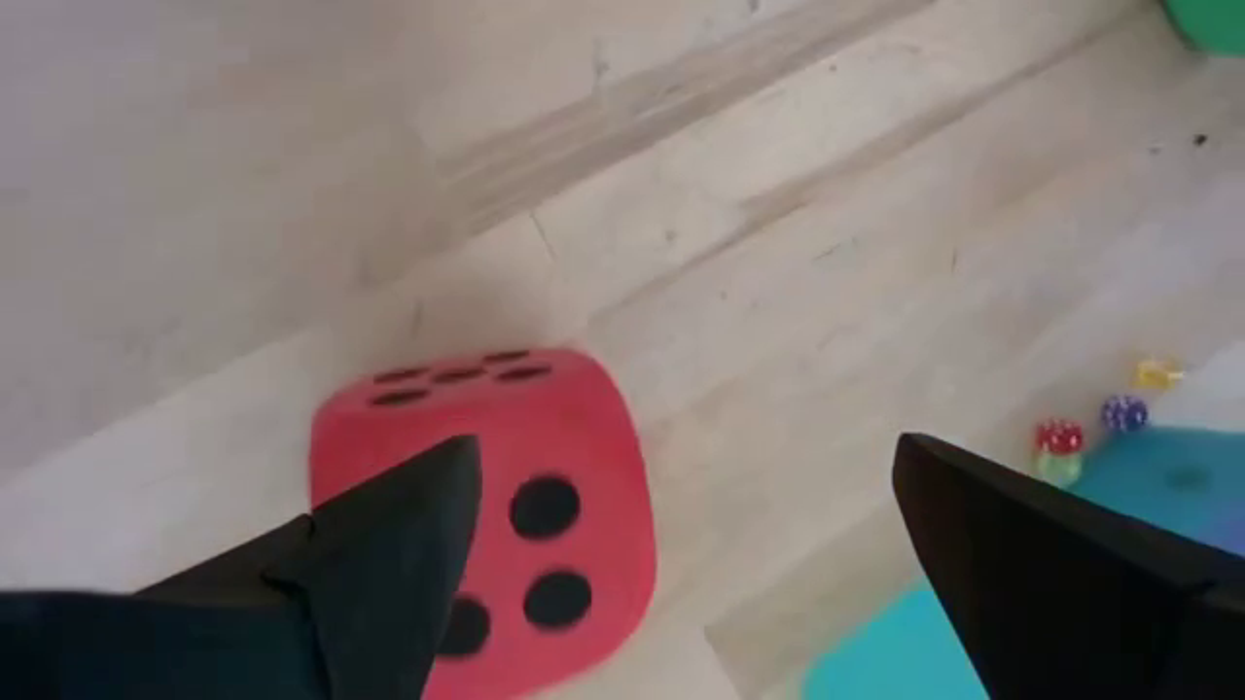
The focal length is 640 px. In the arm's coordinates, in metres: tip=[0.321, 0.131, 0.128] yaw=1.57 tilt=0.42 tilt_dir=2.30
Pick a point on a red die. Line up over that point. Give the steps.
Red die: at (555, 592)
Going straight down, the gripper lands at: (596, 408)
Offset right in the picture ≈ -0.013 m
Offset up in the picture ≈ -0.046 m
Picture right, in the arm's axes = (cos(yaw), sin(yaw)) = (cos(1.57), sin(1.57)) = (0.001, 1.000)
Picture up, in the arm's axes = (-sin(yaw), cos(yaw)) = (-1.000, 0.001)
Move = offset right × picture right + offset up × picture up = -0.013 × (0.001, 1.000) + (-0.046) × (-1.000, 0.001) = (0.046, -0.013) m
Goal = tip + move = (0.321, 0.131) + (0.046, -0.013) = (0.367, 0.118) m
Length of the move = √(0.046² + (-0.013)²) = 0.048 m
Already lined up (within 0.02 m)? 0.048 ≥ 0.02, so no
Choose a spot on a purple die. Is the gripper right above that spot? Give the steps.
Purple die: at (1125, 415)
Going straight down, the gripper lands at: (596, 408)
Offset right in the picture ≈ 0.302 m
Offset up in the picture ≈ -0.031 m
Picture right, in the arm's axes = (cos(yaw), sin(yaw)) = (cos(1.57), sin(1.57)) = (0.001, 1.000)
Picture up, in the arm's axes = (-sin(yaw), cos(yaw)) = (-1.000, 0.001)
Move = offset right × picture right + offset up × picture up = 0.302 × (0.001, 1.000) + (-0.031) × (-1.000, 0.001) = (0.031, 0.302) m
Goal = tip + move = (0.321, 0.131) + (0.031, 0.302) = (0.352, 0.433) m
Length of the move = √(0.031² + 0.302²) = 0.304 m
Lined up (within 0.02 m)? 0.304 ≥ 0.02, so no
